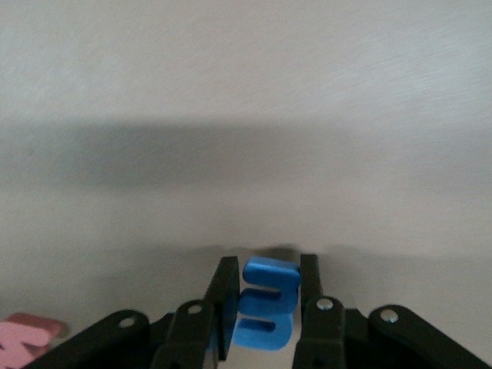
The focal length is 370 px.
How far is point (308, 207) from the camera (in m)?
0.17
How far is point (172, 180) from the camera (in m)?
0.17
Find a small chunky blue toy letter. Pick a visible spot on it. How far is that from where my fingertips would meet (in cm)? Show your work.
Where the fingertips would meet: at (268, 274), depth ≈ 16.4 cm
Small chunky blue toy letter: at (263, 303), depth ≈ 14.5 cm
Ahead = object depth - fingertip depth = 14.5 - 16.4 = -1.9 cm
Right of the fingertips ≈ -0.1 cm
Down from the fingertips ≈ 0.5 cm
Distance = sqrt(ahead^2 + right^2 + down^2) = sqrt((-1.9)^2 + (-0.1)^2 + 0.5^2) = 2.0 cm
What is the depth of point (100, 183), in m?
0.17
